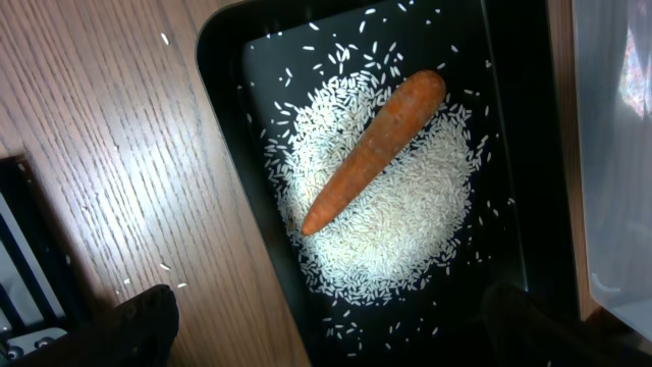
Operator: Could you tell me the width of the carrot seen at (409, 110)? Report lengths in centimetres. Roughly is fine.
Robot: About 2 cm.
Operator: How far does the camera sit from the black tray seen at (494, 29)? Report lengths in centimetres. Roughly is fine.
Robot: About 21 cm.
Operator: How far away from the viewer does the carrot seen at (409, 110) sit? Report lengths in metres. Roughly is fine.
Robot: About 0.19 m.
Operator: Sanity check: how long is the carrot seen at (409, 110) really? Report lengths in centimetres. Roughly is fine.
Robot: About 13 cm.
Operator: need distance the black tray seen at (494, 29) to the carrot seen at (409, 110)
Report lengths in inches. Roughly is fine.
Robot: About 3 in.
